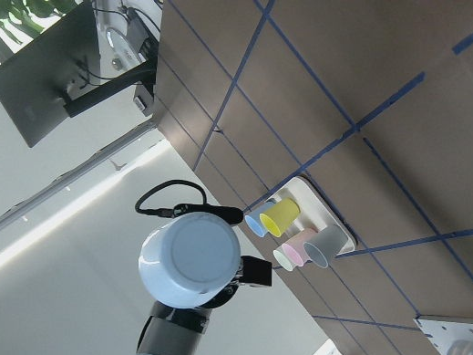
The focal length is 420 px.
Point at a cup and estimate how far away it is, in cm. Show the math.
Position in the image: (276, 218)
Edge pixels: (266, 228), (296, 203)
Size in the image = sqrt((296 - 266)^2 + (228 - 203)^2) = 39 px
Physical size: about 10.0 cm
Distance from the camera = focal length * physical size / size in the image = 420 * 10.0 / 39 = 107.7 cm
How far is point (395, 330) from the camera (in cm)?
111.8
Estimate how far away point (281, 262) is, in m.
1.207
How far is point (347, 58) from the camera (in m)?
0.627
